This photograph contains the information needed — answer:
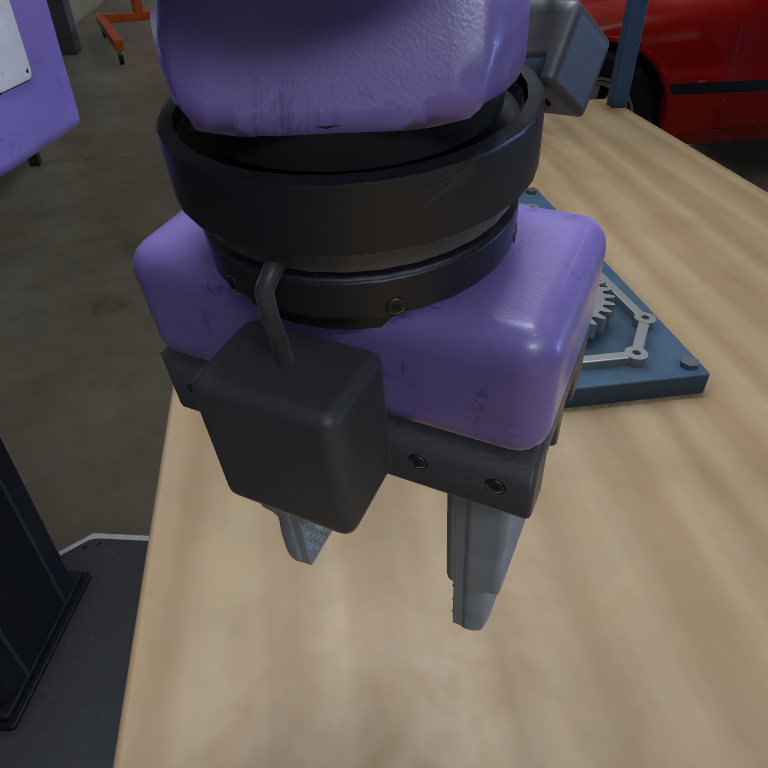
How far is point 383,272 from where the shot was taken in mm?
109

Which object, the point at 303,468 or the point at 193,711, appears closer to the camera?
the point at 303,468

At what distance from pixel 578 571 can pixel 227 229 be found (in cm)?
29.1

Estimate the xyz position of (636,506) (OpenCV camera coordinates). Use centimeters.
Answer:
(14.6, 7.1, 37.0)

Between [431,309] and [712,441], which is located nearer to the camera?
[431,309]

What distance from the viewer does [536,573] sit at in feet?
1.098

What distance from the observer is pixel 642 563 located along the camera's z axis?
33.9cm

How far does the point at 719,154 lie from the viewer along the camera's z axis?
3419 millimetres

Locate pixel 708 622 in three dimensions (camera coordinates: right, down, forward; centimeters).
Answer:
(15.8, 11.6, 31.2)

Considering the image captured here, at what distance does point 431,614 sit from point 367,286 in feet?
0.809

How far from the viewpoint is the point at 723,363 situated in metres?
0.480

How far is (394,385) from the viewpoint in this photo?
127 mm

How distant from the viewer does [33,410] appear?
5.827 feet

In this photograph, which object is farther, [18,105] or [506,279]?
[18,105]

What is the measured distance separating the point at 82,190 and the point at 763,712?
11.085ft

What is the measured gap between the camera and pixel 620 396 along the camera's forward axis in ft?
1.442

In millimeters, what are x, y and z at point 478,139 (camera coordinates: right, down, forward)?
(16, -42, 110)

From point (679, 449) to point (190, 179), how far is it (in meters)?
0.382

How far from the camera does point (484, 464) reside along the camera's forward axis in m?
0.133

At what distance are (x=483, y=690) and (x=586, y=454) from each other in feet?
0.562

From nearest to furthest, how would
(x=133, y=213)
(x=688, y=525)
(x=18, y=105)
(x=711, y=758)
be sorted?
1. (x=711, y=758)
2. (x=688, y=525)
3. (x=18, y=105)
4. (x=133, y=213)

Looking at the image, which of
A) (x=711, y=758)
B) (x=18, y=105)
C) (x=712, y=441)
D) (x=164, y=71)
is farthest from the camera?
(x=18, y=105)

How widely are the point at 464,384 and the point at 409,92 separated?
0.051m
